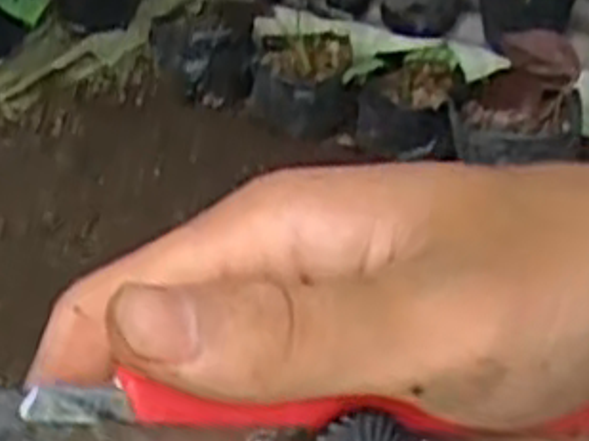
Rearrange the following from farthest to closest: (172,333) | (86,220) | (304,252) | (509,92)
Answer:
(86,220) → (509,92) → (304,252) → (172,333)

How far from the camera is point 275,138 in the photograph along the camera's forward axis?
4.319 feet

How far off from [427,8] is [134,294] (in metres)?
1.143

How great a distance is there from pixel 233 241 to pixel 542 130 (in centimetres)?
94.6

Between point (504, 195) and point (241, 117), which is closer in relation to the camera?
point (504, 195)

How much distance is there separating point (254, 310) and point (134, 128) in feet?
3.668

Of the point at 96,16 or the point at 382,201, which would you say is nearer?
the point at 382,201

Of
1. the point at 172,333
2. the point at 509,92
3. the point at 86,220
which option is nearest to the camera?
the point at 172,333

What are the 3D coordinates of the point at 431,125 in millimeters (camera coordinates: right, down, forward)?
(134, -93, 1188)

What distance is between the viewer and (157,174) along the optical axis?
51.81 inches

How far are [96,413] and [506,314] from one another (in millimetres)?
74

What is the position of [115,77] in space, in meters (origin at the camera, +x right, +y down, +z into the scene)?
(-0.204, -0.163, 1.360)

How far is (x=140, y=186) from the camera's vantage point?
1324 millimetres

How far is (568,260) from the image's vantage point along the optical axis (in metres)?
0.225

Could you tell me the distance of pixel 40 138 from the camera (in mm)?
1246

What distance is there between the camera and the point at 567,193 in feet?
0.783

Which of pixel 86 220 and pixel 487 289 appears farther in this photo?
pixel 86 220

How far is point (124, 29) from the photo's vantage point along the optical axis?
1352 millimetres

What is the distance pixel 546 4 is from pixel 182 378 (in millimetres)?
1149

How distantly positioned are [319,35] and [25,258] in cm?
41.2

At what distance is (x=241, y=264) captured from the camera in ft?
0.736

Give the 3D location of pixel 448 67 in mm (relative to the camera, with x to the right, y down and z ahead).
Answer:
(146, -145, 1159)

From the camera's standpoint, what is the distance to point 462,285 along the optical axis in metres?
0.215
